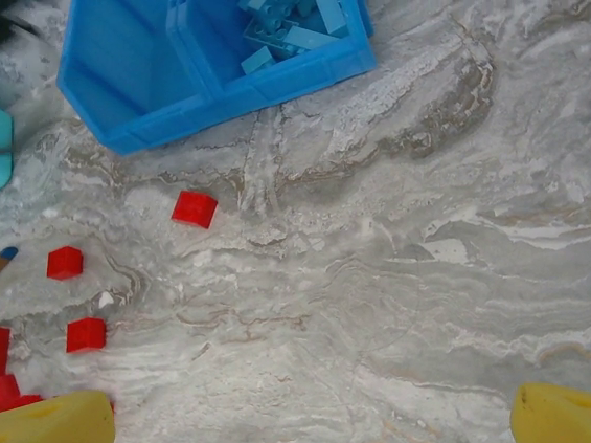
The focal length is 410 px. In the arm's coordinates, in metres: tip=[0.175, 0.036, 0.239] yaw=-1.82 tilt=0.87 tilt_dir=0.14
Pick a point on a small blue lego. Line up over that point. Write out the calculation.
Small blue lego: at (260, 60)
Spot straight below the gripper: (441, 398)
Gap right in the picture ~ -0.132 m
Gap up in the picture ~ 0.323 m
Picture right, in the arm's axes = (cos(yaw), sin(yaw)) = (cos(-1.82), sin(-1.82)) = (-0.247, -0.969)
Picture up, in the arm's axes = (-sin(yaw), cos(yaw)) = (0.969, -0.247)
Move = gap right * picture right + gap up * picture up = -0.132 * (-0.247, -0.969) + 0.323 * (0.969, -0.247) = (0.346, 0.048) m
Goal = tip + move = (0.175, 0.036) + (0.346, 0.048) = (0.521, 0.084) m
Length of the move = sqrt(0.346**2 + 0.048**2) = 0.349 m
Lined up already (within 0.02 m)? 0.349 >= 0.02, so no
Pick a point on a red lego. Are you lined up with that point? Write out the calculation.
Red lego: at (196, 208)
Spot straight below the gripper: (441, 398)
Gap right in the picture ~ -0.213 m
Gap up in the picture ~ 0.182 m
Picture right, in the arm's axes = (cos(yaw), sin(yaw)) = (cos(-1.82), sin(-1.82)) = (-0.247, -0.969)
Picture up, in the arm's axes = (-sin(yaw), cos(yaw)) = (0.969, -0.247)
Move = gap right * picture right + gap up * picture up = -0.213 * (-0.247, -0.969) + 0.182 * (0.969, -0.247) = (0.229, 0.161) m
Goal = tip + move = (0.175, 0.036) + (0.229, 0.161) = (0.404, 0.197) m
Length of the move = sqrt(0.229**2 + 0.161**2) = 0.280 m
Lined up (within 0.02 m)? 0.280 >= 0.02, so no
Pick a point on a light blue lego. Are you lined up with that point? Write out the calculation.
Light blue lego: at (335, 25)
Spot straight below the gripper: (441, 398)
Gap right in the picture ~ -0.052 m
Gap up in the picture ~ 0.329 m
Picture right, in the arm's axes = (cos(yaw), sin(yaw)) = (cos(-1.82), sin(-1.82)) = (-0.247, -0.969)
Picture up, in the arm's axes = (-sin(yaw), cos(yaw)) = (0.969, -0.247)
Move = gap right * picture right + gap up * picture up = -0.052 * (-0.247, -0.969) + 0.329 * (0.969, -0.247) = (0.332, -0.031) m
Goal = tip + move = (0.175, 0.036) + (0.332, -0.031) = (0.507, 0.005) m
Length of the move = sqrt(0.332**2 + (-0.031)**2) = 0.333 m
Lined up (within 0.02 m)? 0.333 >= 0.02, so no
